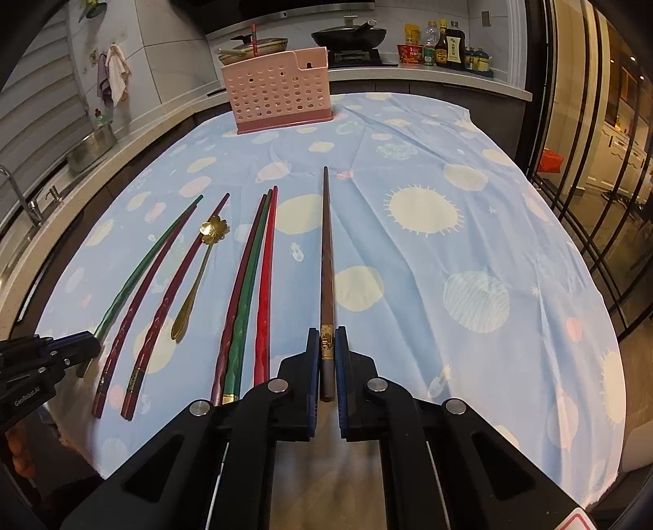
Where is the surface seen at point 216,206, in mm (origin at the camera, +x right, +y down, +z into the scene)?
(-120, -73, 246)

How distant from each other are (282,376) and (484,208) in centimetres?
22.1

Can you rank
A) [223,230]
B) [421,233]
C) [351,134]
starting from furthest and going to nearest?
[351,134] > [223,230] > [421,233]

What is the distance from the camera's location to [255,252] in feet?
0.626

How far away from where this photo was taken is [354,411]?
6.5 cm

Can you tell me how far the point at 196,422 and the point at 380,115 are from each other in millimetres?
480

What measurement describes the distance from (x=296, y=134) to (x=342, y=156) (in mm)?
130

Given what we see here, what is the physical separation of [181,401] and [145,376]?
0.038 metres

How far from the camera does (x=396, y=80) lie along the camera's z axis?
649 millimetres

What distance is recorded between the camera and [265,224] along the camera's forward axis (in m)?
0.215

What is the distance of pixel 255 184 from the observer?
26.3 cm

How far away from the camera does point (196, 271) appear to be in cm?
18.7

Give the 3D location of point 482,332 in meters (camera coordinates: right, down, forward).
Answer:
(0.092, 0.035, 0.128)

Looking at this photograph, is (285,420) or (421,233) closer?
(285,420)

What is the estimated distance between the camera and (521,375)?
10.6 cm

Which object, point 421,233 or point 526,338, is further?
point 421,233

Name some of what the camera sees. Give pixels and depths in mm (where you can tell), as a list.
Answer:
- brown chopstick [326, 253]: 179 mm
- sink [87, 147]

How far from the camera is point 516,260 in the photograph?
15.6 cm
